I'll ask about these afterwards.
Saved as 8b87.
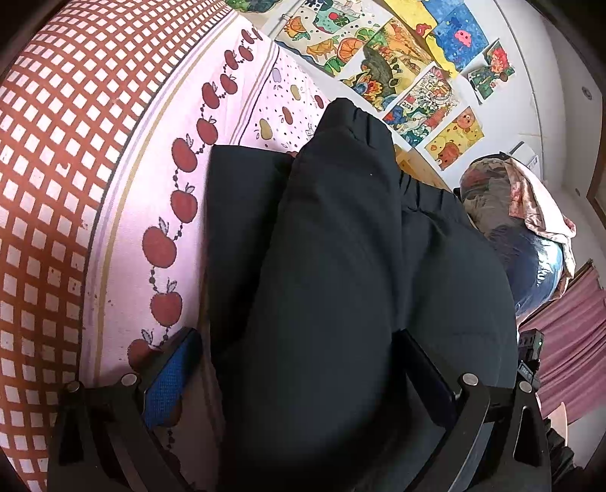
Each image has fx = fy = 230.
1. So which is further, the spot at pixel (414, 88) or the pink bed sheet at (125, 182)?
Probably the spot at pixel (414, 88).
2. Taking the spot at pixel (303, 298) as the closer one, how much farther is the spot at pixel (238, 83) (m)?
Looks like 0.044 m.
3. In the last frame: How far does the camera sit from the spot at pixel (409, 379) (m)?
Roughly 0.091 m from the viewpoint.
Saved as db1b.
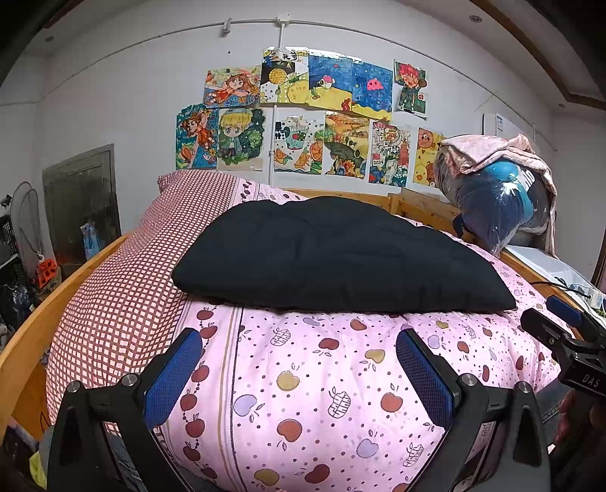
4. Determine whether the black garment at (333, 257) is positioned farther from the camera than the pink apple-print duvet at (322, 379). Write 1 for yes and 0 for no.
1
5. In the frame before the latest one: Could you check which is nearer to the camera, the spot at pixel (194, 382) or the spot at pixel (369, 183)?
The spot at pixel (194, 382).
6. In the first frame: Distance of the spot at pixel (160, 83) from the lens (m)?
That's 0.072 m.
